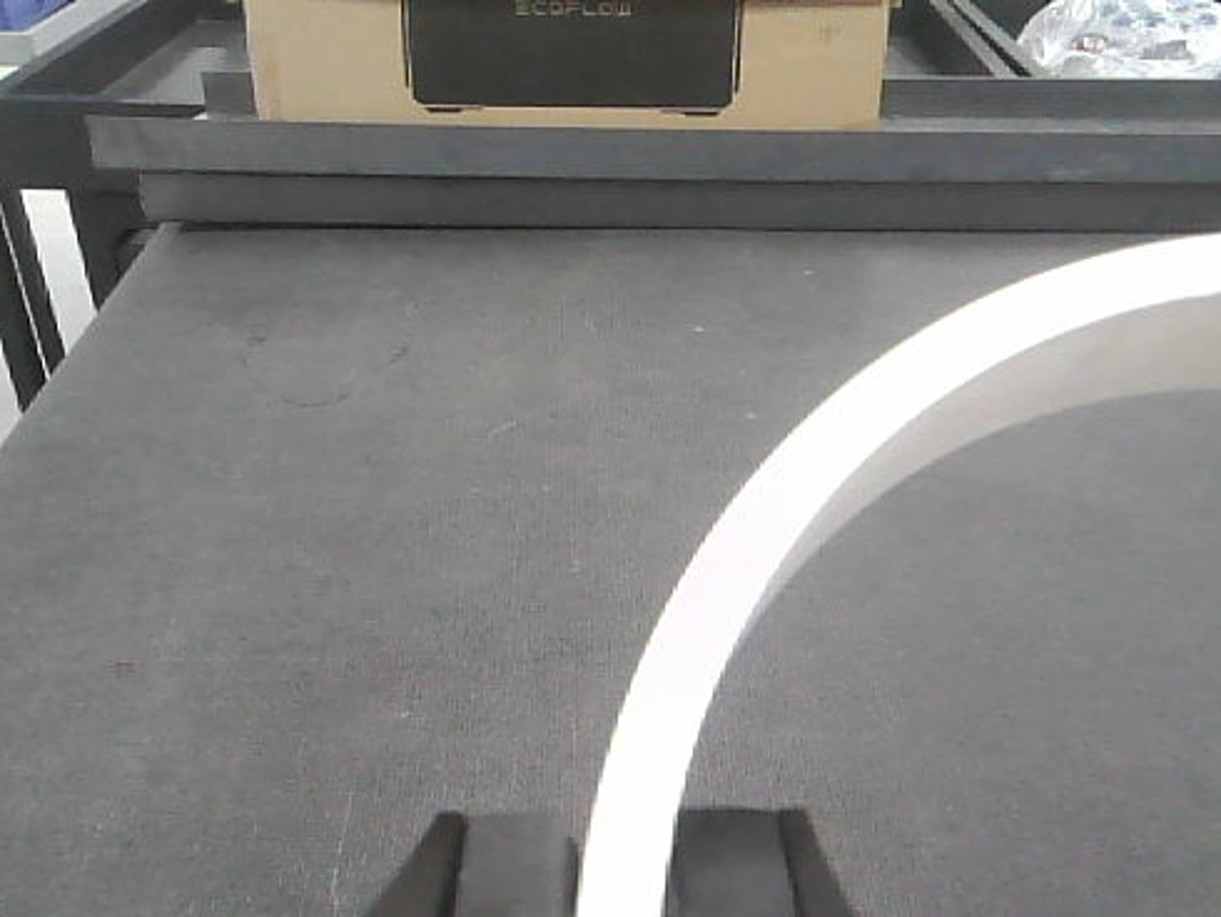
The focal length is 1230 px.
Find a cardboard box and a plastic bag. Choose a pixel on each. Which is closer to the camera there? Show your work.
Cardboard box: at (621, 63), depth ≈ 91.0 cm
Plastic bag: at (1087, 43), depth ≈ 168.9 cm
Depths: 91.0 < 168.9
Closer to the camera: cardboard box
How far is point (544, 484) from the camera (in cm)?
66.3
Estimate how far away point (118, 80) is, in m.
1.59
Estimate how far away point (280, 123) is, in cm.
90.1
